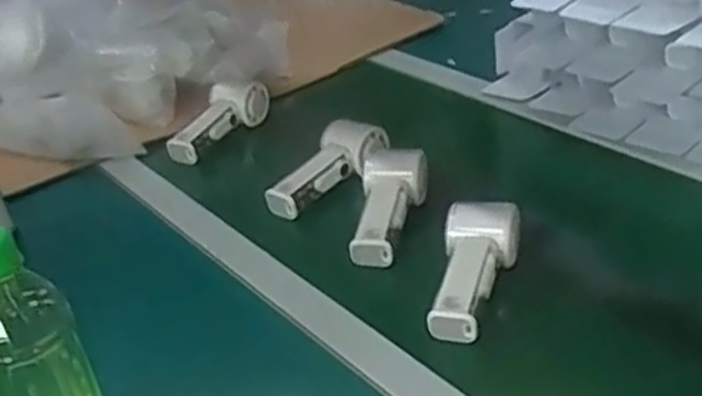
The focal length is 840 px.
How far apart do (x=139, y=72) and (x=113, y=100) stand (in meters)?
0.058

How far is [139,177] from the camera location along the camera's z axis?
40.70 inches

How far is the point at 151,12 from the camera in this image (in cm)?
117.6

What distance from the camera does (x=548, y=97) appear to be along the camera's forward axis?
1.091m

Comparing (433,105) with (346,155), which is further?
(433,105)

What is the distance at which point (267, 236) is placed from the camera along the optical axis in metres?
0.956

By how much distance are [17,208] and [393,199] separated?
42.8 cm

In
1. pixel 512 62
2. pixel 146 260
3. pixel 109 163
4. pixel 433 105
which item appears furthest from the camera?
pixel 433 105

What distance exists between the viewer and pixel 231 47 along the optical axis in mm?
1172

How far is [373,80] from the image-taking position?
1.277 meters

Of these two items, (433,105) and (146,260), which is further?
(433,105)

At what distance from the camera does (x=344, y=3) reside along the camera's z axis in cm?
151.0

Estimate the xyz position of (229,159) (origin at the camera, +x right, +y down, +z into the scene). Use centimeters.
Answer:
(-15.7, -4.9, 108.5)

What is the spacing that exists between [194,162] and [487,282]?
0.464m

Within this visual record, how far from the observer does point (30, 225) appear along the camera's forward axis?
910 mm

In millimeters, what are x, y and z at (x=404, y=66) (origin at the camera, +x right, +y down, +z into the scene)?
(78, -192, 1249)

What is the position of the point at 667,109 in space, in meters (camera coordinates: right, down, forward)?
(0.359, -0.100, 0.972)

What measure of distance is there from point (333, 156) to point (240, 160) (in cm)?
22.5

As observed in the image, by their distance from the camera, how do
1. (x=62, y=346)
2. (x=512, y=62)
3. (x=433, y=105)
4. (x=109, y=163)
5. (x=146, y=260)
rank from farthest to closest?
(x=433, y=105) → (x=512, y=62) → (x=109, y=163) → (x=146, y=260) → (x=62, y=346)

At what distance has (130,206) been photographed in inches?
36.73

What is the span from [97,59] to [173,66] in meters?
0.102

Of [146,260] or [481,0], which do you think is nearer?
[146,260]

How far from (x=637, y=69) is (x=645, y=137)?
0.080 meters
